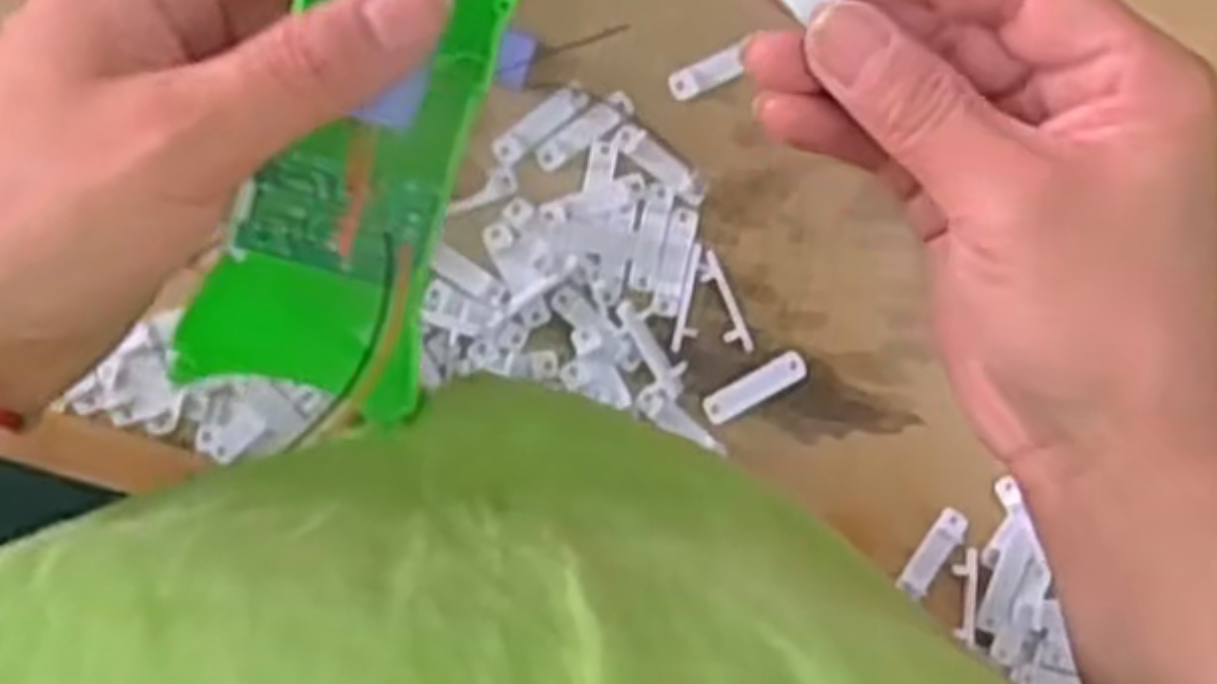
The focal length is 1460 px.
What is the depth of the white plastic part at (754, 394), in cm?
50.2
